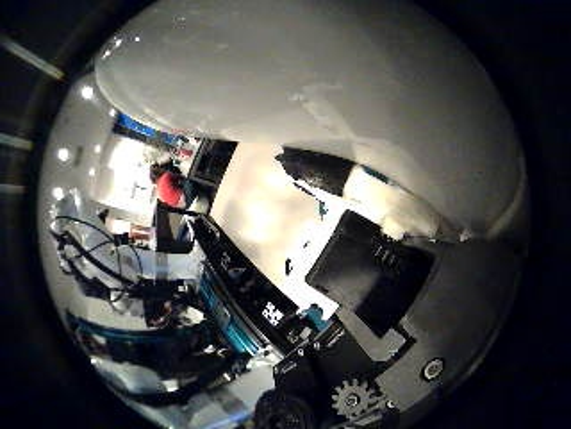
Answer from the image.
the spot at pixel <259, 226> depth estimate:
14.7 in
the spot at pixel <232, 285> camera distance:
14.0 in
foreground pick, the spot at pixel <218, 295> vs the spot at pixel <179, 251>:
the spot at pixel <218, 295>
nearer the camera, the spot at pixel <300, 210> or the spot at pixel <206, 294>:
the spot at pixel <300, 210>
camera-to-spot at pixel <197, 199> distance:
67.8 in
